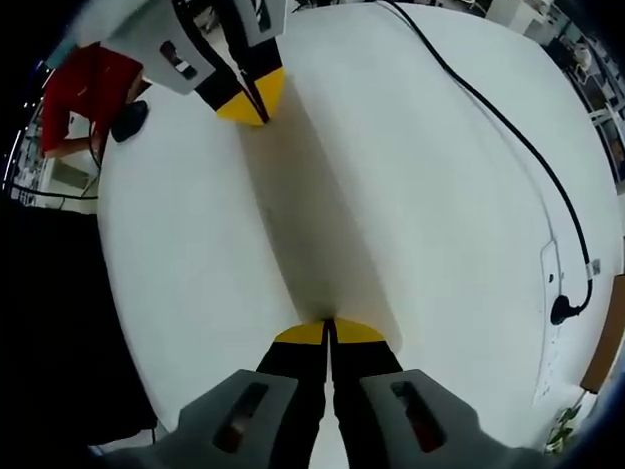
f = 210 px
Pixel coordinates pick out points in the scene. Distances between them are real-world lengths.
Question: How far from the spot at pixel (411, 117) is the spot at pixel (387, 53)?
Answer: 10.3 cm

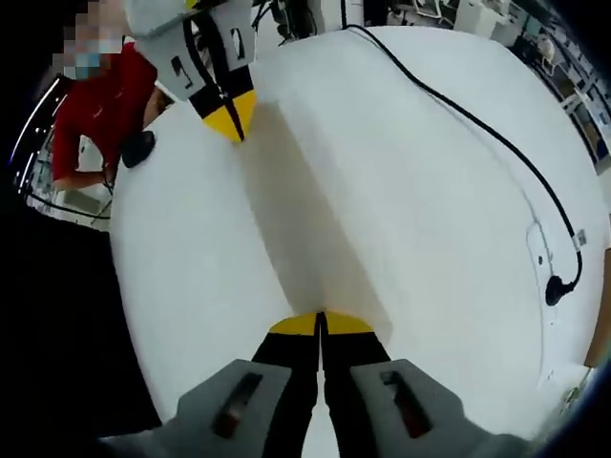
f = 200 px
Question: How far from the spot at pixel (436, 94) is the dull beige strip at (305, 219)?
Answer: 21.6 cm

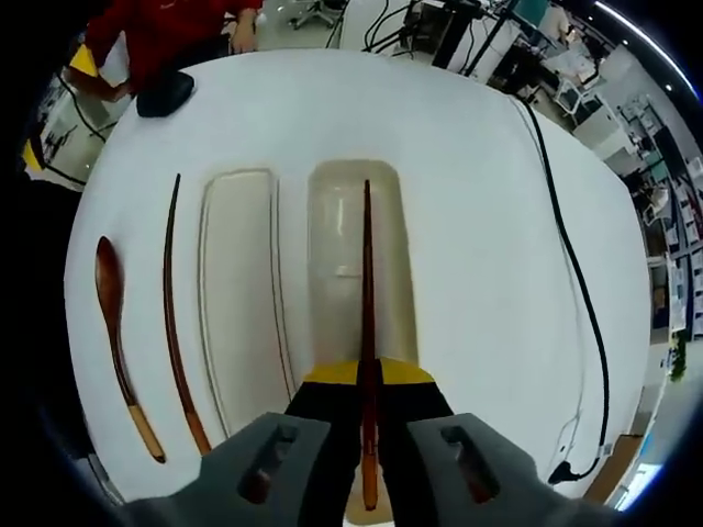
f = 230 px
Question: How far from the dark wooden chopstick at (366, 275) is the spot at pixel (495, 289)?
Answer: 9.8 cm

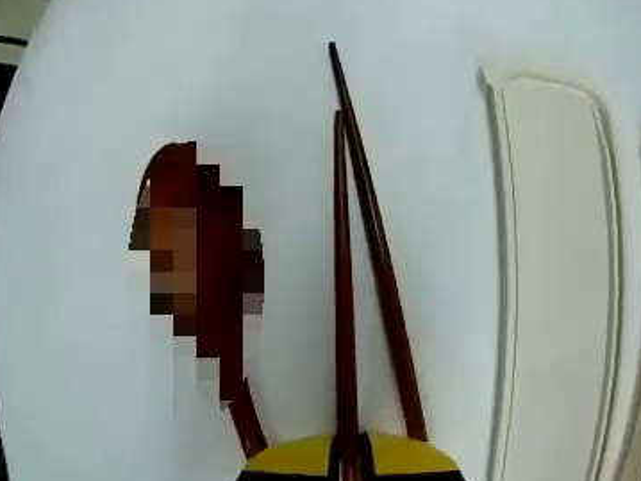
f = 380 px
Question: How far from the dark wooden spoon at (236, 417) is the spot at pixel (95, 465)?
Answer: 7.7 cm

